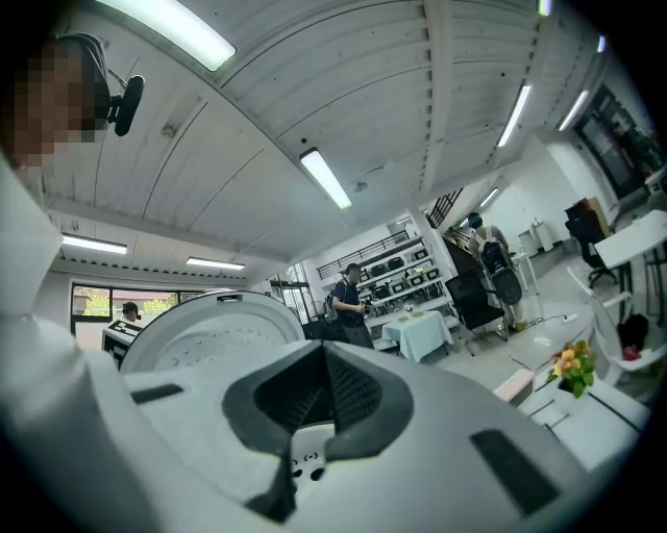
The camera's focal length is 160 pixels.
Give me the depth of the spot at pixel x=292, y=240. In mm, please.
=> 3468mm
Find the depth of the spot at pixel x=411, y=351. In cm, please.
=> 158.3cm
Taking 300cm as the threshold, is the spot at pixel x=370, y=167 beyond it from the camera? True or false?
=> false
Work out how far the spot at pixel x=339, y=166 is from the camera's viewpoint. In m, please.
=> 1.914m
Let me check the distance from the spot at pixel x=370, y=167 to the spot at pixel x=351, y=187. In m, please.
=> 0.458m
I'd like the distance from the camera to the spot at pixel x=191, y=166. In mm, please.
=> 1172mm
